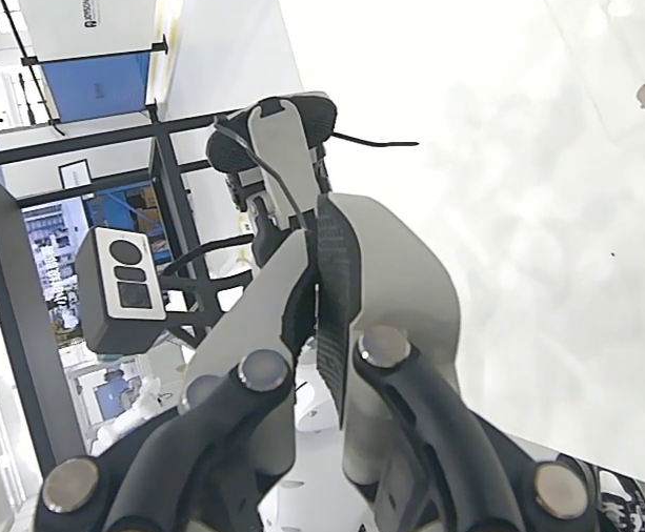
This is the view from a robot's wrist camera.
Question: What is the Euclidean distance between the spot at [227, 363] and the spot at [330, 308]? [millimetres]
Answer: 28

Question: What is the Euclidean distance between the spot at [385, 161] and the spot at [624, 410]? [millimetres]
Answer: 312

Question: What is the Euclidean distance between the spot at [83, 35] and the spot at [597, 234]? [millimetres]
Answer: 3788

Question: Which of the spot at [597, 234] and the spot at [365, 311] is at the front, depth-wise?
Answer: spot at [365, 311]

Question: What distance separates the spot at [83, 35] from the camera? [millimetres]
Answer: 3261

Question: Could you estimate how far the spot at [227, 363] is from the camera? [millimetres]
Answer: 97

